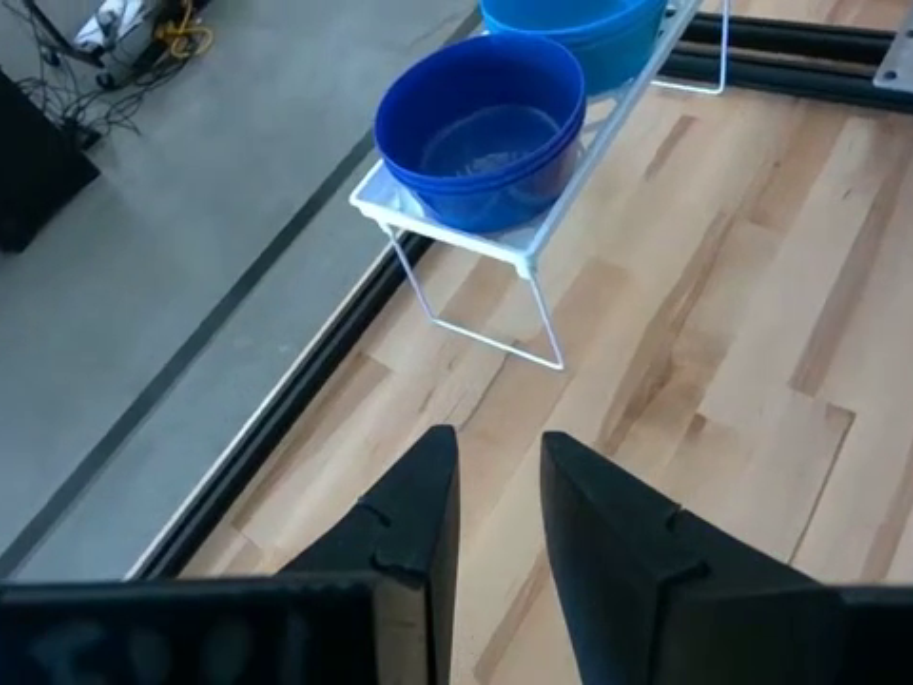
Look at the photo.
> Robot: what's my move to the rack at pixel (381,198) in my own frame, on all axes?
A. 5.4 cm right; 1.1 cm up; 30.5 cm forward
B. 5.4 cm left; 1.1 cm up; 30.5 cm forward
B
